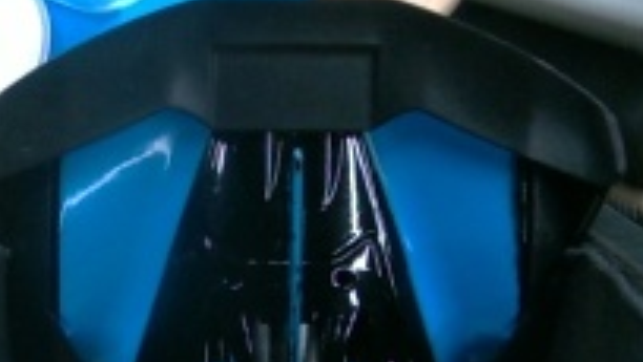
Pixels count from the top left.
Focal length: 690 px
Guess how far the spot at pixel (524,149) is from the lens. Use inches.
2.9
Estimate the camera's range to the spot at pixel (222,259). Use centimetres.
7.3
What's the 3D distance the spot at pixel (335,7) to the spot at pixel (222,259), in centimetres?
2.8
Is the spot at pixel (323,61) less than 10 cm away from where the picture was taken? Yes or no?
Yes
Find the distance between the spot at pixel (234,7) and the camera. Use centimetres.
6.8
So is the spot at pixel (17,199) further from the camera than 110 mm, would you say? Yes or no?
No
